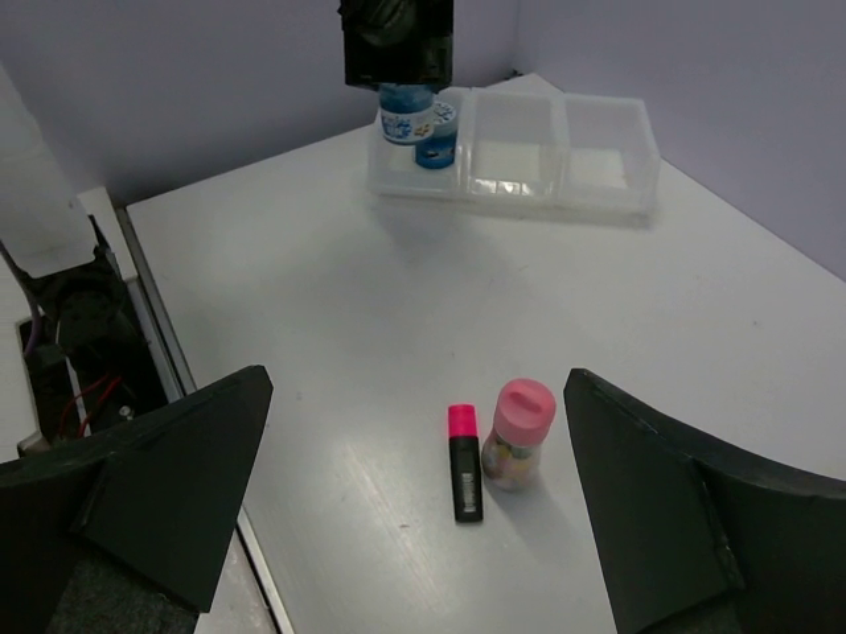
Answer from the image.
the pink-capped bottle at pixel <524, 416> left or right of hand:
Right.
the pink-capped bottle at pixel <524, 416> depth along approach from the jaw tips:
3.8 inches.
